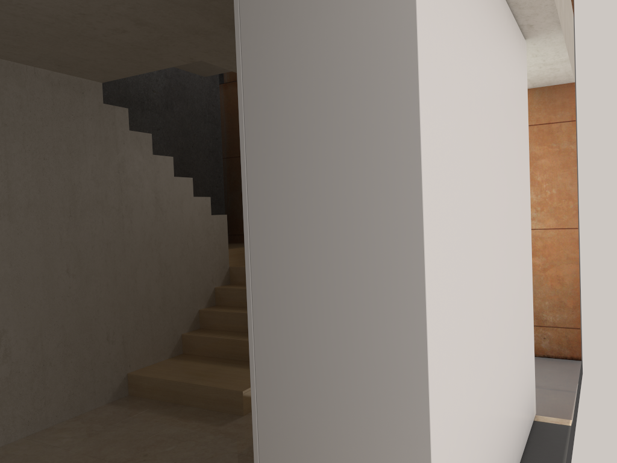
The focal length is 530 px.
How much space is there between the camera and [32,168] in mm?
3651

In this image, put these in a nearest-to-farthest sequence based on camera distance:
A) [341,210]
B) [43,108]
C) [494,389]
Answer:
[341,210] → [494,389] → [43,108]

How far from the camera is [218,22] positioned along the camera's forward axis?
298cm

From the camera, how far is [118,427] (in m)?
3.68

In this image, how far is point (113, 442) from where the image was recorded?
11.2ft

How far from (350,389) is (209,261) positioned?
3.85m

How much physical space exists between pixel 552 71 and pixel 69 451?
4.52m

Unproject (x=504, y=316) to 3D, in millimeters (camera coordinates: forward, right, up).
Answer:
(2567, 942, -407)

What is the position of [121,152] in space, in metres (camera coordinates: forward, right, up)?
(4.33, -1.52, 0.64)

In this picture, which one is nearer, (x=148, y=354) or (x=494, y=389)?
(x=494, y=389)

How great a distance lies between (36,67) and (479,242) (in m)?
3.23

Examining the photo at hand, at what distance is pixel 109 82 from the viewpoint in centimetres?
523

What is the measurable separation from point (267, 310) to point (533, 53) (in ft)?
10.3

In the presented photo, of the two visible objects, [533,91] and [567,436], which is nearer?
[567,436]

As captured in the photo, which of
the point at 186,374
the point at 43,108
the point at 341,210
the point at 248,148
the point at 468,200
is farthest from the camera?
the point at 186,374

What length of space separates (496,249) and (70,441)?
115 inches

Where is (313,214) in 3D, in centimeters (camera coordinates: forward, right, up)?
(162, 2, 5)

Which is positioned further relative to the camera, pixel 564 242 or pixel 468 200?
pixel 564 242

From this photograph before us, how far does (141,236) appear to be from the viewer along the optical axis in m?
4.50

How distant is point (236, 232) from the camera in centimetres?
671

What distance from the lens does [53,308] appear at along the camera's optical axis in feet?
12.4

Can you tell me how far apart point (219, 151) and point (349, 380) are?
5456 millimetres

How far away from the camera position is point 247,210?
1.73 m
